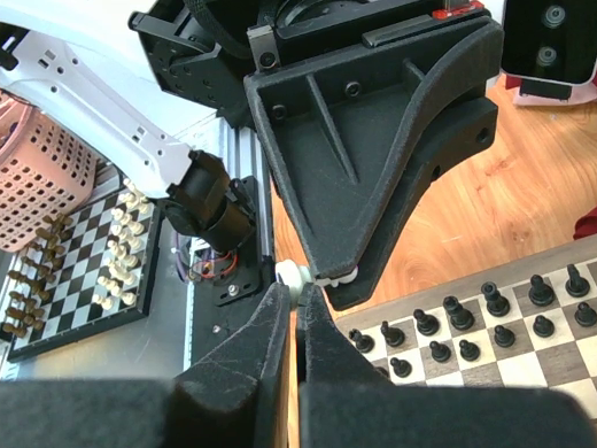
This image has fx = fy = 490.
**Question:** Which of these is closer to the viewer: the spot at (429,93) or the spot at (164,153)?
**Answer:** The spot at (429,93) sits closer.

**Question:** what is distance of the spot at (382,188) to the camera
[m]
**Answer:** About 0.158 m from the camera.

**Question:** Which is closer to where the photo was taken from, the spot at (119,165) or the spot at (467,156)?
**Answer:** The spot at (467,156) sits closer.

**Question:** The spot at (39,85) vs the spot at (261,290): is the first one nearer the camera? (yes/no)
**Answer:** yes

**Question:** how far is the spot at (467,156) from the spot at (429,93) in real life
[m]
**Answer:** Around 0.055 m, point to point.

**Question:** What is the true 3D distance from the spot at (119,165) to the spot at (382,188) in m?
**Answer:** approx 0.433 m

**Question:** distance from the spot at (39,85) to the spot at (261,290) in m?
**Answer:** approx 0.314 m

